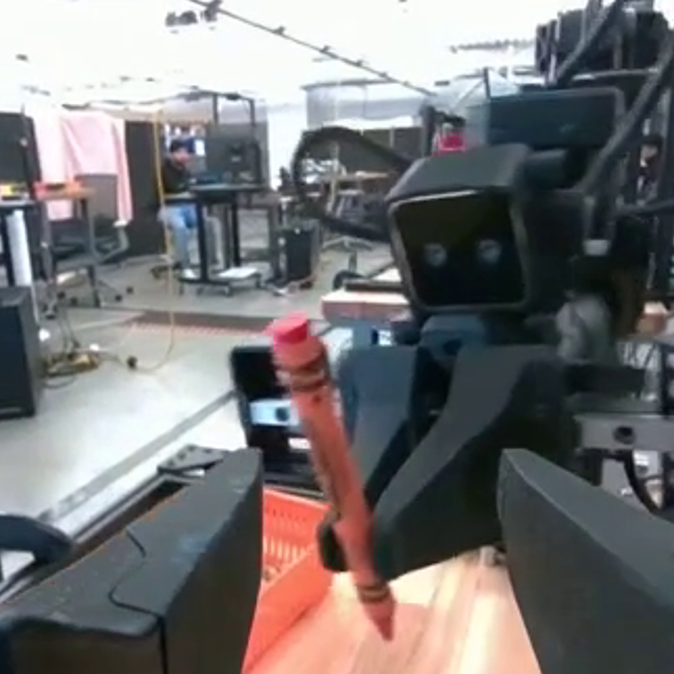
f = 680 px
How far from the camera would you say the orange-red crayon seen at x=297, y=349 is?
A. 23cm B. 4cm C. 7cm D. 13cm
D
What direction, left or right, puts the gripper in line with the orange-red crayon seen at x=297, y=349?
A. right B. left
B
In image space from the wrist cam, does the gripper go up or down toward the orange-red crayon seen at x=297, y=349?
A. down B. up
B
